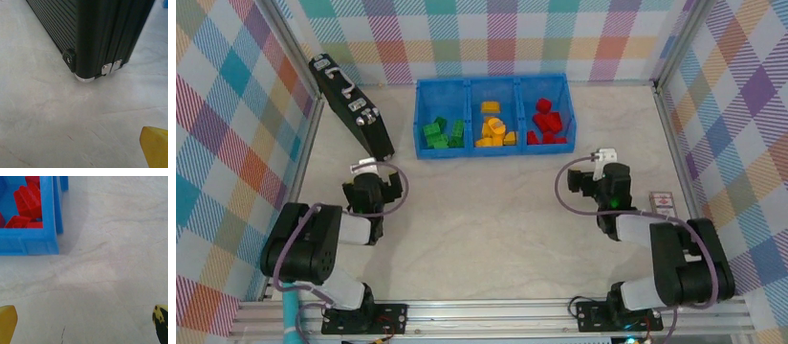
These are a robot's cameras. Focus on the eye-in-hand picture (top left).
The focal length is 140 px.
How far away is the black case located at (x=98, y=27) from the hand's fingertips? Report lengths in centimetres. Round it.
=> 8 centimetres.
